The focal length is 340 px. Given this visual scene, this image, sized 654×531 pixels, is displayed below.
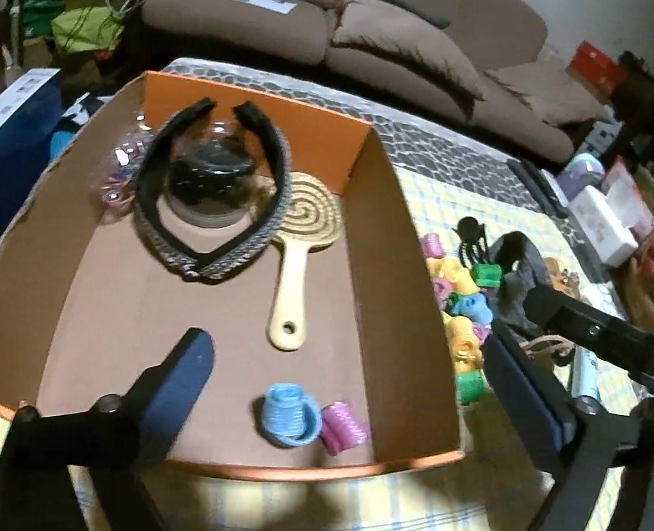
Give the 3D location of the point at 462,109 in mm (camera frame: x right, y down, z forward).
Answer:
(466, -533, 1024)

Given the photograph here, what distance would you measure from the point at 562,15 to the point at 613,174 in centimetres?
173.6

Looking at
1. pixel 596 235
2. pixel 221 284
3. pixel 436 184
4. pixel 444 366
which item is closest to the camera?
pixel 444 366

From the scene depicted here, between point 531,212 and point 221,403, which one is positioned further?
point 531,212

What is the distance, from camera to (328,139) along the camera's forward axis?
318 mm

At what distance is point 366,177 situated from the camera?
0.32m

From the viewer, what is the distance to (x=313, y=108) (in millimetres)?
293

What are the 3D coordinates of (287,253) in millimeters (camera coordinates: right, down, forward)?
(-32, -10, 279)

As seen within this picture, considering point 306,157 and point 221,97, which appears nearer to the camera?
point 221,97

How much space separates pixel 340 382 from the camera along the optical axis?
9.48 inches

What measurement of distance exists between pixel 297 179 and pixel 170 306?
177 mm

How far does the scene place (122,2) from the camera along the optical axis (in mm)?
705

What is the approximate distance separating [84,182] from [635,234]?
0.89 metres

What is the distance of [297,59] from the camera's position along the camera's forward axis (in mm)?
879

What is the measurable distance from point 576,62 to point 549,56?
0.34 metres

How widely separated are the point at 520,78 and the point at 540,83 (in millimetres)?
110

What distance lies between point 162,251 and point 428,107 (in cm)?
102.6

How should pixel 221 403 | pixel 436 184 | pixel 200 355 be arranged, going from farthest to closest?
1. pixel 436 184
2. pixel 221 403
3. pixel 200 355

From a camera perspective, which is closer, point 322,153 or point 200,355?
point 200,355

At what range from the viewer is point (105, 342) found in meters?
0.19

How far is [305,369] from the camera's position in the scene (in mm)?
238

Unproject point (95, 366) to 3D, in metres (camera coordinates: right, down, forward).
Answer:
(-0.152, 0.069, 0.181)

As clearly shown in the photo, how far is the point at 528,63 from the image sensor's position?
1.38 metres
